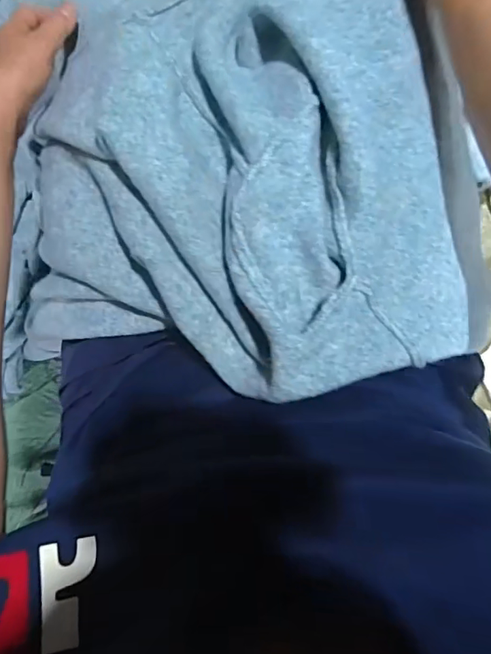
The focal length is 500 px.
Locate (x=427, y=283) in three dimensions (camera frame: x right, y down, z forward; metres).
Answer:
(0.124, -0.032, 0.367)

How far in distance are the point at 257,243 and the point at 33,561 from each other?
0.20 meters

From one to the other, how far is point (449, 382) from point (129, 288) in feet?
0.85

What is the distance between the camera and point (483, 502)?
0.689 ft

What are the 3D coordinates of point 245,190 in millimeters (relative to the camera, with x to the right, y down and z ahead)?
(-2, -89, 317)

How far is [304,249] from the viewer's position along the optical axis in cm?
31.8

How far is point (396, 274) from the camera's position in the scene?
1.133ft

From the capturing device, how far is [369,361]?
1.043 feet

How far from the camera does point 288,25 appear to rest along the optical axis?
331 millimetres

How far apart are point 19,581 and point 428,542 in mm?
159

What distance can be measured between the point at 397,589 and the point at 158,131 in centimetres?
28.8

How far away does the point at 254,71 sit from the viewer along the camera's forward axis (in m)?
0.38

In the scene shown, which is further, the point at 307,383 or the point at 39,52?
the point at 39,52

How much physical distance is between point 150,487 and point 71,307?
235 mm

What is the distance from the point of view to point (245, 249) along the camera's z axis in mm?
309

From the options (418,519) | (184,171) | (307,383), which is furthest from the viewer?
(184,171)

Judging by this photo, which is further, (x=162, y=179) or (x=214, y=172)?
(x=214, y=172)

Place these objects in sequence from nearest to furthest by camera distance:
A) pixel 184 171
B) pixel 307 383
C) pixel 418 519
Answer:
pixel 418 519 < pixel 307 383 < pixel 184 171

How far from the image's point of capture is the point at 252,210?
31.1cm

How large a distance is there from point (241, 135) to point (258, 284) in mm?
105

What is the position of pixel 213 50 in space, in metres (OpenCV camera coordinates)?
(-0.025, -0.203, 0.353)

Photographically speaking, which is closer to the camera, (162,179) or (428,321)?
(162,179)

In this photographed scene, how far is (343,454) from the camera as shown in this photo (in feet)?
0.79
